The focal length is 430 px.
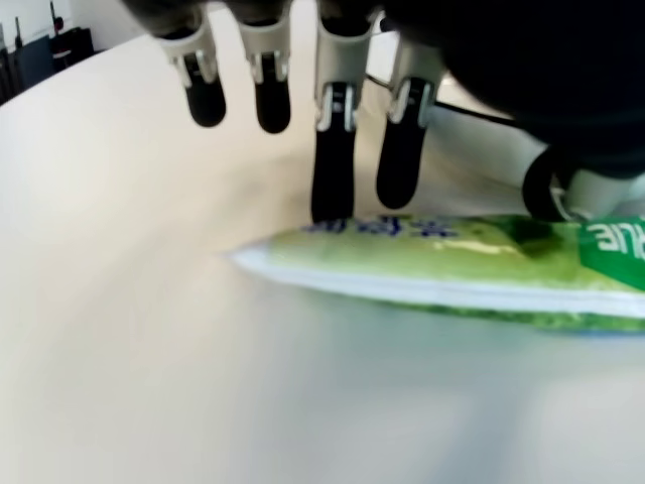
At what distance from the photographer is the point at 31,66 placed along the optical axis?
2728 mm

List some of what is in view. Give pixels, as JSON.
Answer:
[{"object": "tube", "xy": [454, 270]}]
